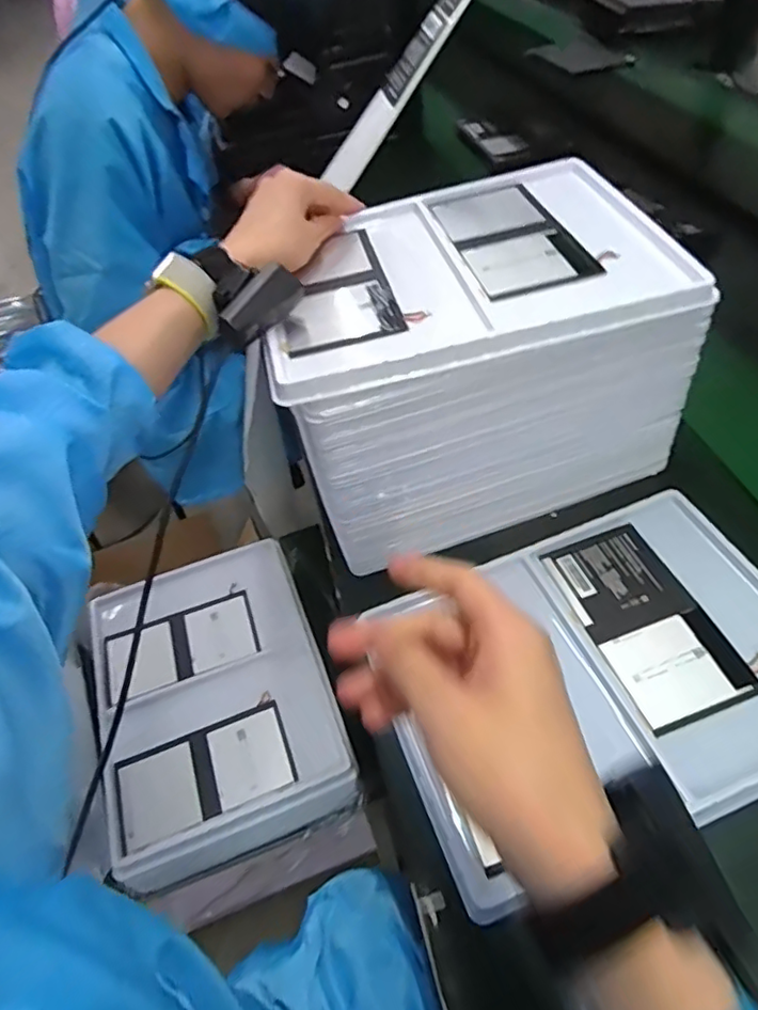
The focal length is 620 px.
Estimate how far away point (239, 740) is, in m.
0.667
